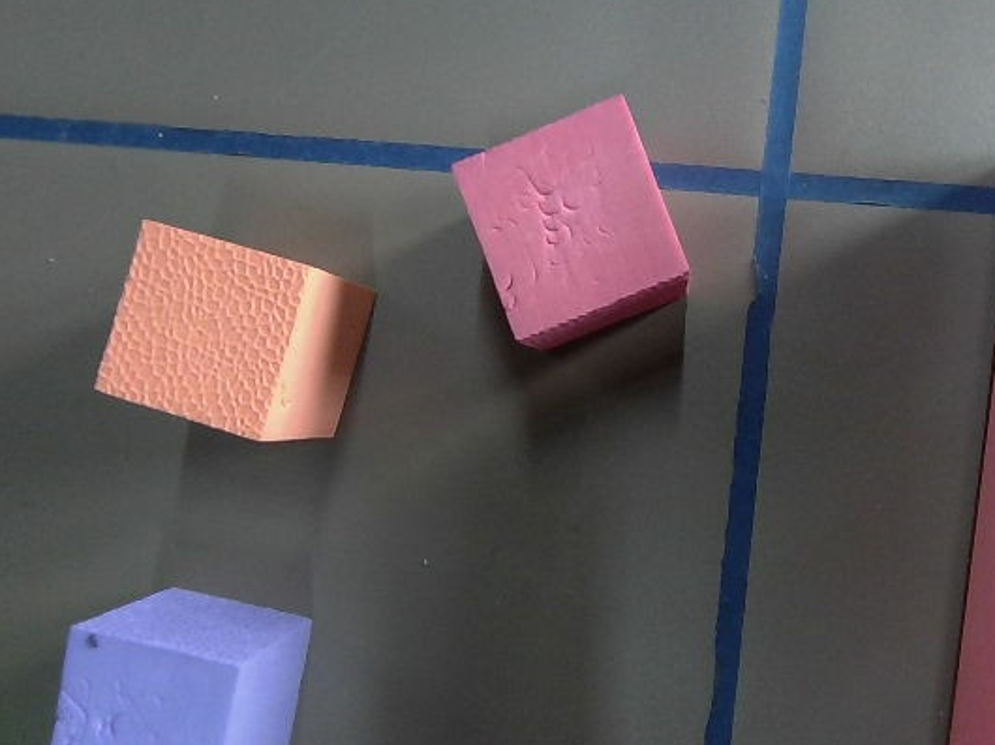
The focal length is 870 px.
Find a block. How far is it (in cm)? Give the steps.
Pixel: (179, 684)
Endpoints: (60, 689), (290, 732)
Apparent span = √((290 − 60)² + (732 − 689)²) = 234 px
Real span ≈ 8.2 cm
Depth = focal length × real span / apparent span = 870 × 8.2 / 234 = 30.5 cm
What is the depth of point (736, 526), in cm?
32.8
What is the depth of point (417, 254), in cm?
34.0
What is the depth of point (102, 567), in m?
0.35
